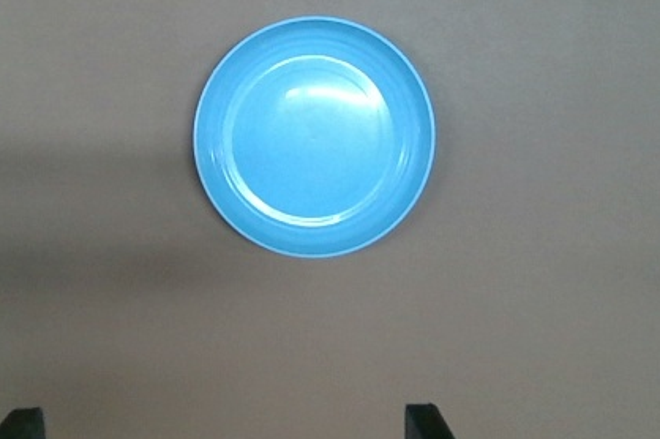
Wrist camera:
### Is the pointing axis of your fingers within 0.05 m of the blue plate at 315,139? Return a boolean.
False

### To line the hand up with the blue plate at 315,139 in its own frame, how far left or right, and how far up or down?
To center the blue plate at 315,139 on the tool axis, the gripper moves 5.4 cm to the right and 6.2 cm up.

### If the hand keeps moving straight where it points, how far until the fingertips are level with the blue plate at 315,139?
The along-axis distance from the fingertips to the blue plate at 315,139 works out to 36.0 cm.

